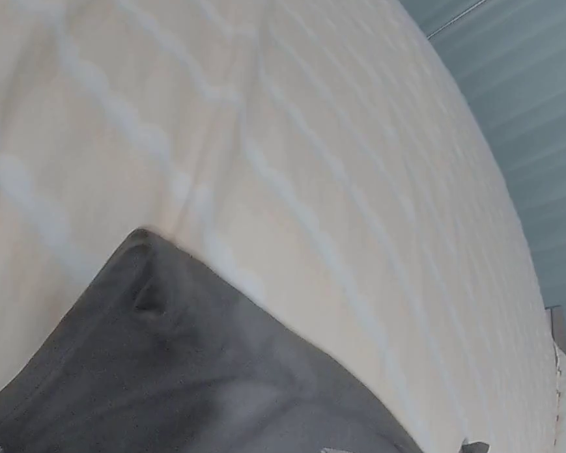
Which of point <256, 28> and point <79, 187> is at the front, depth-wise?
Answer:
point <79, 187>
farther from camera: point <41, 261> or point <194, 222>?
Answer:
point <194, 222>
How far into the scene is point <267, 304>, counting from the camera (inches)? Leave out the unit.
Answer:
7.8
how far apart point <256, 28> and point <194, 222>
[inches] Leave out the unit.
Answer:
8.6
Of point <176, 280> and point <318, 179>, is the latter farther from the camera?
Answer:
Yes.
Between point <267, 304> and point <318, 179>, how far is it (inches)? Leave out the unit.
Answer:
4.8
